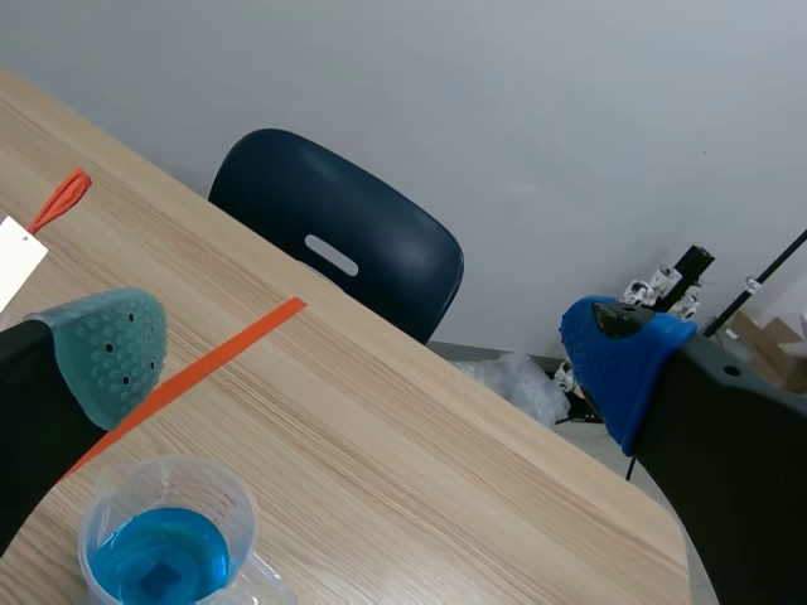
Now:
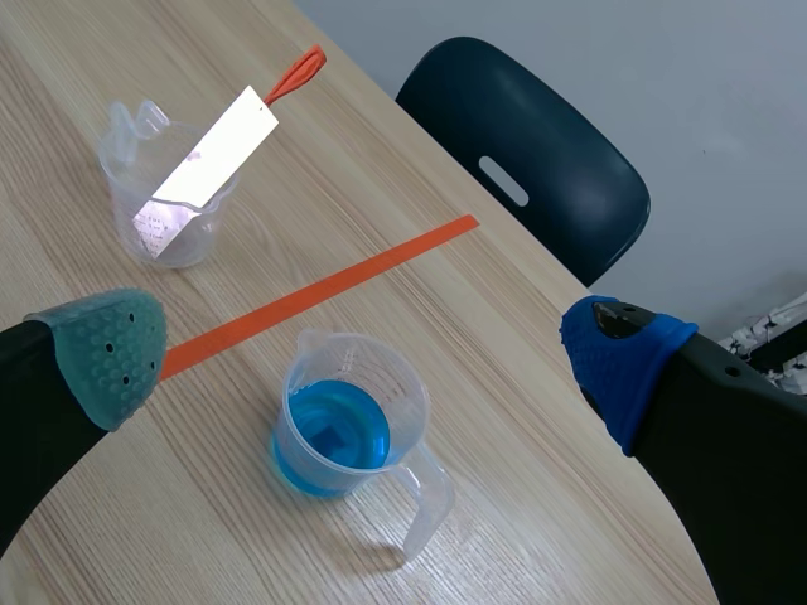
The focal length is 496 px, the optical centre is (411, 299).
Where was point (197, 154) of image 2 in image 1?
out of view
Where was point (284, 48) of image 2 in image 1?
[72, 162]
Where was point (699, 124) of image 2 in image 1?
[501, 174]
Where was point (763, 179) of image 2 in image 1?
[564, 212]
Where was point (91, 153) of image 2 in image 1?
out of view
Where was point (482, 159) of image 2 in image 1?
[307, 238]
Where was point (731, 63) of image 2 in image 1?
[512, 122]
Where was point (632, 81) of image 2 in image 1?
[436, 146]
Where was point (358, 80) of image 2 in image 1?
[162, 183]
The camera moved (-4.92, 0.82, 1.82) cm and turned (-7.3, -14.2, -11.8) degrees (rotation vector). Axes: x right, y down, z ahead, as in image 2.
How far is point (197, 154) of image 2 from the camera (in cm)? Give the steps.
Same point in image 1: out of view, so can't triangulate
Estimated depth: about 34.8 cm
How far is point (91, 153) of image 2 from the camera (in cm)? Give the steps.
Same point in image 1: out of view, so can't triangulate
Estimated depth: about 43.9 cm
